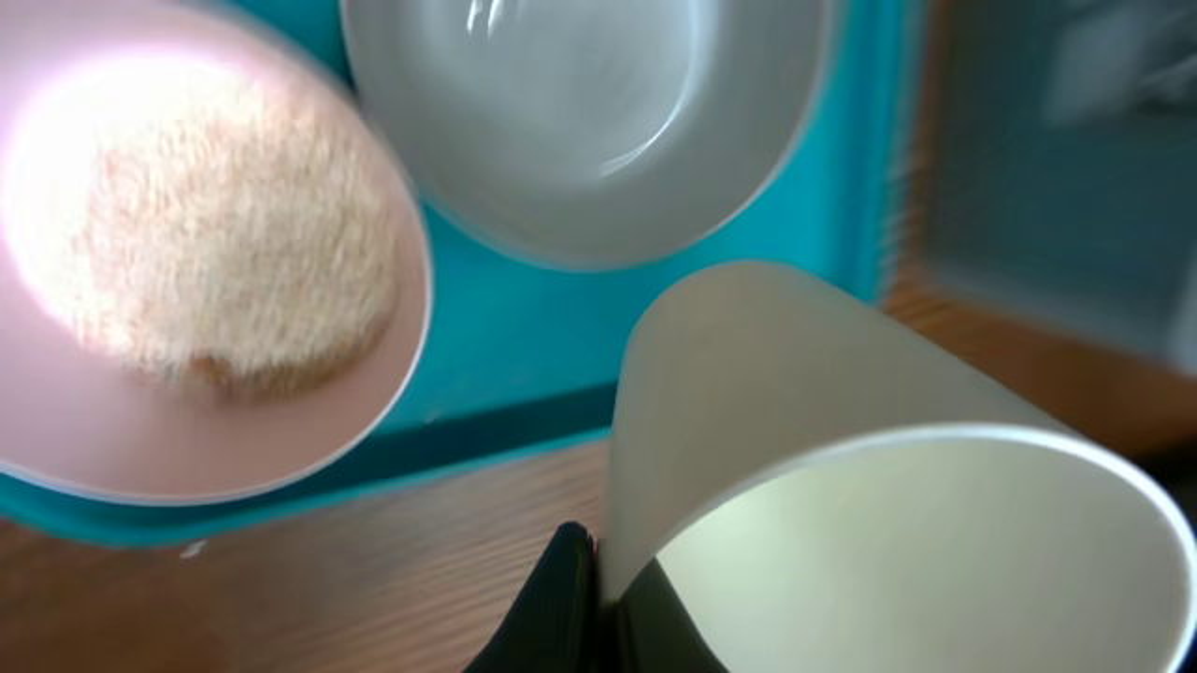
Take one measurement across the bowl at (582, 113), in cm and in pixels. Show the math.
Actual size ≈ 10.6 cm
Opposite edges: (386, 135), (797, 135)
Size in pixels = 797 − 386 = 411 px
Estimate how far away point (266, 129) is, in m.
0.152
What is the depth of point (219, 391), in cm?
17.4
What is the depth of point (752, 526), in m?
0.137
